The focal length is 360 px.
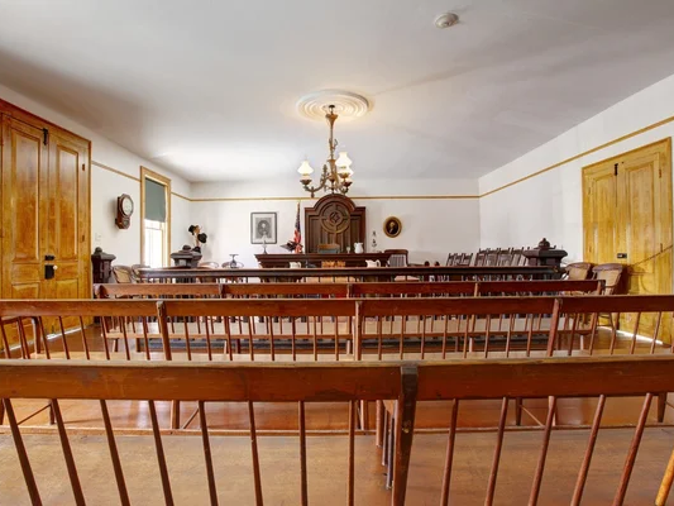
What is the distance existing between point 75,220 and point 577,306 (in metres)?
5.86

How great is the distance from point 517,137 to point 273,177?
18.3 ft

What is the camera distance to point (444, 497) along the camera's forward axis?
0.76 meters

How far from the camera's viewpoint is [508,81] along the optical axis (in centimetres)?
402

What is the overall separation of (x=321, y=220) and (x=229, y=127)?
431cm

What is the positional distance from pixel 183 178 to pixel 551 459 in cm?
943

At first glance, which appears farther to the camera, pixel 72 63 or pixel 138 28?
pixel 72 63

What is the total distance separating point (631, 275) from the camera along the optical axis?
457 centimetres

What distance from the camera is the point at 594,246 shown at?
5.21m

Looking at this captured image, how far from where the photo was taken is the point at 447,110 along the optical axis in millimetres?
4814

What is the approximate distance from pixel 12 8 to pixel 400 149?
5394 mm

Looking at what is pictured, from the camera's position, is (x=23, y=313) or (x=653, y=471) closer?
(x=653, y=471)

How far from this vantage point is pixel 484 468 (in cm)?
116

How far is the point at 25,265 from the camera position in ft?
13.6

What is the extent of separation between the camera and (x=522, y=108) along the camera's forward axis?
15.8ft

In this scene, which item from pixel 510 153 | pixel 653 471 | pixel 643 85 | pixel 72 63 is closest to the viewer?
pixel 653 471

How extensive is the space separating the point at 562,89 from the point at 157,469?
516 cm

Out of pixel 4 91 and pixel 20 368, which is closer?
pixel 20 368

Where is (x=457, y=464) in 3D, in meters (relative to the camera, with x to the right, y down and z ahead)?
(0.39, 0.68, 1.18)

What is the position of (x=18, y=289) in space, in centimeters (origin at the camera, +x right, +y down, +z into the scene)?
(-362, 41, 404)

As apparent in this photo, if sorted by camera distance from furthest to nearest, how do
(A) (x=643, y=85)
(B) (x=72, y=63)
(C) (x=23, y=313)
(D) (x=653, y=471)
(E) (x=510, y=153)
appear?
1. (E) (x=510, y=153)
2. (A) (x=643, y=85)
3. (B) (x=72, y=63)
4. (C) (x=23, y=313)
5. (D) (x=653, y=471)

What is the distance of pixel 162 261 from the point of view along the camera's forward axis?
26.1ft

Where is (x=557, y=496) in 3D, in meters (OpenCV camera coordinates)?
(0.62, 0.69, 1.04)
